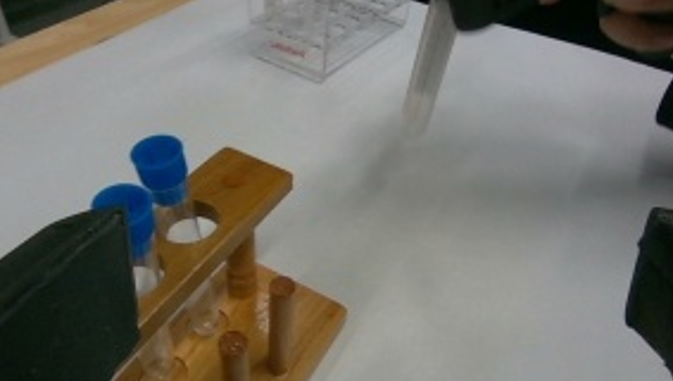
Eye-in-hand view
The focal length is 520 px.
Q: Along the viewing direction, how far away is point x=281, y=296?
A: 187 millimeters
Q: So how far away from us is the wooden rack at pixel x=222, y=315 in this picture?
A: 244 millimeters
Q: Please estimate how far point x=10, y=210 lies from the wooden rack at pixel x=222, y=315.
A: 158 millimeters
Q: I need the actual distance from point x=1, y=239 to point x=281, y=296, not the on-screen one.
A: 195 millimeters
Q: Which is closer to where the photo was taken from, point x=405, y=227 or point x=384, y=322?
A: point x=384, y=322
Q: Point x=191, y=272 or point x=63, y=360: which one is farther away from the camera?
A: point x=191, y=272
